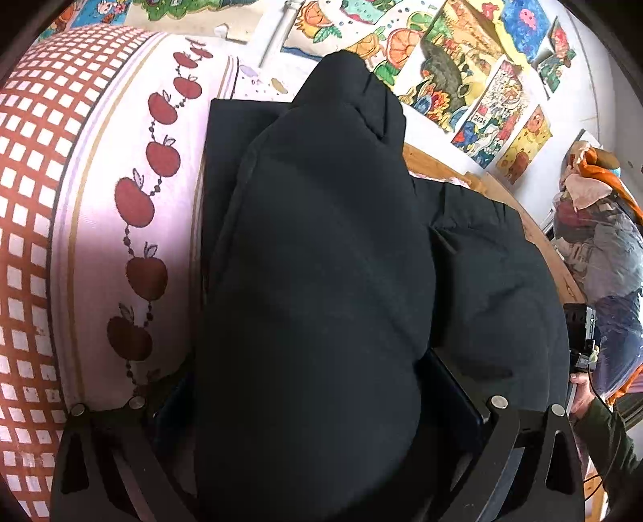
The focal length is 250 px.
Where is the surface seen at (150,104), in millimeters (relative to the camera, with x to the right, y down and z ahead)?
(-67, -70, 63)

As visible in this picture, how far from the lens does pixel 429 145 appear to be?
56.0 cm

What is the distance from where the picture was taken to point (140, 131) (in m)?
0.061

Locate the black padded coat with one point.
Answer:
(322, 261)

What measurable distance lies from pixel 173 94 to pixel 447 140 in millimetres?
719

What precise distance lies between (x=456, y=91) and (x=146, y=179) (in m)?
0.699

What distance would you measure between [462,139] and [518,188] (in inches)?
22.77

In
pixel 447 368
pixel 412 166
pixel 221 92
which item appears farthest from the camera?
pixel 412 166

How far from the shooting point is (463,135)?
0.547m

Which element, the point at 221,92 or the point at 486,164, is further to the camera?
the point at 486,164

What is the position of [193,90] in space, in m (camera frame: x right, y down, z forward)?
(-0.061, -0.093, 0.085)

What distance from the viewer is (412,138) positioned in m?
0.531

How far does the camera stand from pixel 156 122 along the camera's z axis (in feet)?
0.219

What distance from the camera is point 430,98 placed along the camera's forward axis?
0.436 meters

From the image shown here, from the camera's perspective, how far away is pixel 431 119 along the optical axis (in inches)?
19.29

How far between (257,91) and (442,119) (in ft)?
1.925

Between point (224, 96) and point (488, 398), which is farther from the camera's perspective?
point (224, 96)

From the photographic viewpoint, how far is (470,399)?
2.51 inches
